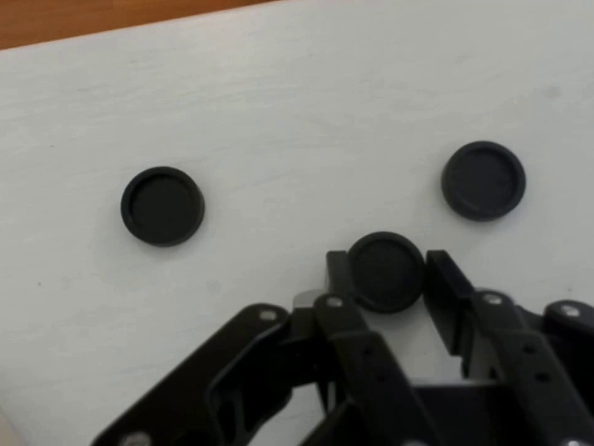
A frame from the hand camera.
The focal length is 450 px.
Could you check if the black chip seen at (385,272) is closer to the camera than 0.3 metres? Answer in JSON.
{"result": true}
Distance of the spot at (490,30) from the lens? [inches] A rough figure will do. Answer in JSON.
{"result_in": 8}
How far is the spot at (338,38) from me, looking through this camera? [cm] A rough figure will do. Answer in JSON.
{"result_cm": 20}
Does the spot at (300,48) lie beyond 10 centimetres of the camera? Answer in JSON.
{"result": true}
